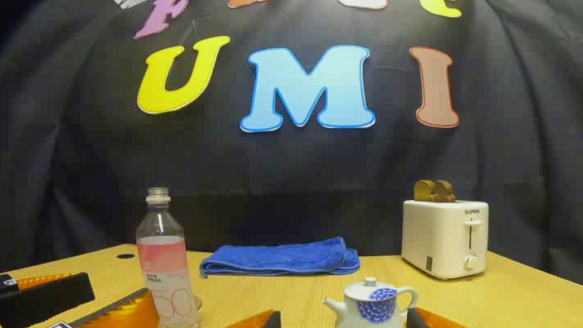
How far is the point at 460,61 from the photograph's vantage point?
51.5cm

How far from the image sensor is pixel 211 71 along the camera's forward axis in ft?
2.328

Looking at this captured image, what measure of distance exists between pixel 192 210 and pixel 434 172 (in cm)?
59.2

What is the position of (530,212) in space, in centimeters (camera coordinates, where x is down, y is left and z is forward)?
(10.4, -54.0, 40.2)

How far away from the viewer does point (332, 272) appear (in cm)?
36.3

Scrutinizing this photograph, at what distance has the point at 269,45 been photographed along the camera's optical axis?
0.658 m

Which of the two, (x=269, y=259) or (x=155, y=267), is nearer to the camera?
(x=155, y=267)

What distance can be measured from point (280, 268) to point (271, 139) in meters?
0.333

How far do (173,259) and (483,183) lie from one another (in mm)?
615

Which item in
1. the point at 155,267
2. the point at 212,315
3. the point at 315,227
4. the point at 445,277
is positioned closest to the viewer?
the point at 155,267

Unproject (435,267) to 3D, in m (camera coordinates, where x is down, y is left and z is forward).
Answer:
(0.170, -0.210, 0.314)

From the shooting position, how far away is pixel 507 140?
448 mm

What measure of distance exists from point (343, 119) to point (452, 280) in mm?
416

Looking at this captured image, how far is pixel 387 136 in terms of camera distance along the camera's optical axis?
0.532m

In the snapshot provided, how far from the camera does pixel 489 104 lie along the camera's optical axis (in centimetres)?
47.5

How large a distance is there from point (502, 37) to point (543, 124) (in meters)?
0.286

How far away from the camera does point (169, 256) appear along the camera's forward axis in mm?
222

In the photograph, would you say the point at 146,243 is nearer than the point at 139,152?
Yes

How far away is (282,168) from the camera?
578 millimetres

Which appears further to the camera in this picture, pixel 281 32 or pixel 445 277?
pixel 281 32

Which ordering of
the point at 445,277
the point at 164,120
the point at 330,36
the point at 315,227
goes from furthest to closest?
the point at 164,120
the point at 330,36
the point at 315,227
the point at 445,277

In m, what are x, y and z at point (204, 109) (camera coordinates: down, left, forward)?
(-0.175, 0.246, 0.689)

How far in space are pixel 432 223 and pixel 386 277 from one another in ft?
0.398
